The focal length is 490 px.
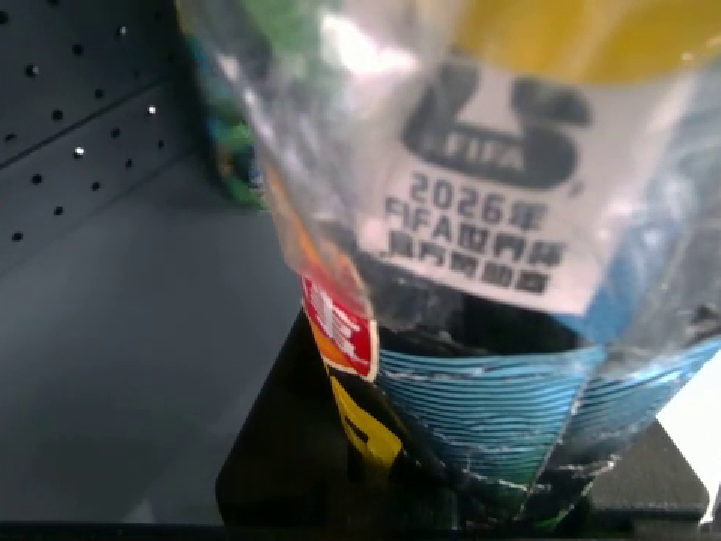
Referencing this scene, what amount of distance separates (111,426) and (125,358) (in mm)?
35

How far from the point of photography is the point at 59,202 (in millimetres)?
287

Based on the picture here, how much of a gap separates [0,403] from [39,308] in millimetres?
52

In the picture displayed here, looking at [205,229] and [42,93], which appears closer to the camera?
[42,93]

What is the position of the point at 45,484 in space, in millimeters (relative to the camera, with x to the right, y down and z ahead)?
(-140, 95, 223)

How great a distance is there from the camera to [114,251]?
295mm

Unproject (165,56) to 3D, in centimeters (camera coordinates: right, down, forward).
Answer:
(-11.6, -12.8, 29.9)

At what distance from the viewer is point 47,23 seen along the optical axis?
0.784 feet

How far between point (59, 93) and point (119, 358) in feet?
0.456

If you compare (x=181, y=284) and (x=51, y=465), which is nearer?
(x=51, y=465)

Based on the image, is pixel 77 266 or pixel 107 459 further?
pixel 77 266

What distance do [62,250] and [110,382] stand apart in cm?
9.1

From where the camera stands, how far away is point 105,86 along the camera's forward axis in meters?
0.277

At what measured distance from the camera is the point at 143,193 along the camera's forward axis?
1.061 feet

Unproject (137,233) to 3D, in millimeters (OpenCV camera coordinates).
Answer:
(-135, -22, 305)

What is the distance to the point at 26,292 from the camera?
27.2 centimetres

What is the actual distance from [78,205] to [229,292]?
0.342ft

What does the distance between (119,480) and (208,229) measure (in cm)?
14.9

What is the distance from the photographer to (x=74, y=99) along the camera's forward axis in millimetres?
267

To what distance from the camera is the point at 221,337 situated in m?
0.271

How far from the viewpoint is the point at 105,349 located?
26.0 centimetres
